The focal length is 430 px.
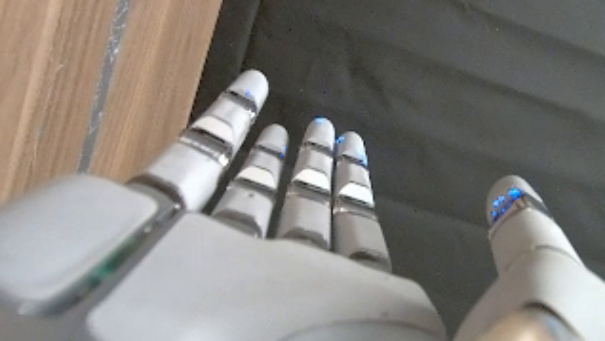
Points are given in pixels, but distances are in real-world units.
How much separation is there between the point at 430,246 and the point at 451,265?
0.045 m

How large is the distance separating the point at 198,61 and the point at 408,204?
0.353 metres

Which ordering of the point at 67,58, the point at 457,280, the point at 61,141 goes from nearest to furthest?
the point at 67,58
the point at 61,141
the point at 457,280

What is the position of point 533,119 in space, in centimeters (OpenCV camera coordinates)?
(35.3, -7.2, 59.6)

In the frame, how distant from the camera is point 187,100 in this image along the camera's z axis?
1.985 ft

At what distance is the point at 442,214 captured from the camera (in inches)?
25.05

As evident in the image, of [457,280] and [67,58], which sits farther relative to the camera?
[457,280]

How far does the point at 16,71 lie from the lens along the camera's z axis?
0.920ft

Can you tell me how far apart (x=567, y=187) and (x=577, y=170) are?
0.029 meters

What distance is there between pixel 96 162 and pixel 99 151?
10 mm

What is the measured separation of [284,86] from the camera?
2.032ft

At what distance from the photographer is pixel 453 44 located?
0.586m

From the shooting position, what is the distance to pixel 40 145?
33.1cm

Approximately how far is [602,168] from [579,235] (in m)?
0.104

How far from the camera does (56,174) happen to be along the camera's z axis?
0.363 metres

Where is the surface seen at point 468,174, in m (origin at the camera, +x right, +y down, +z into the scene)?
(0.257, 0.005, 0.620)

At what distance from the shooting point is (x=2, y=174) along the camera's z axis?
30.4 centimetres

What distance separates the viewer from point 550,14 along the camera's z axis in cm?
56.5

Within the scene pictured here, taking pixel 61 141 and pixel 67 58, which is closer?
pixel 67 58

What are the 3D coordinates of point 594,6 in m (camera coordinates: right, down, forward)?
(0.433, -0.224, 0.557)

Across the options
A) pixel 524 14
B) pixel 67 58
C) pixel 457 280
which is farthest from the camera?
pixel 457 280

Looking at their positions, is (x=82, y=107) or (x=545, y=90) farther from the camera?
(x=545, y=90)

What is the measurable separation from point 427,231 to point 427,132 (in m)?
0.143
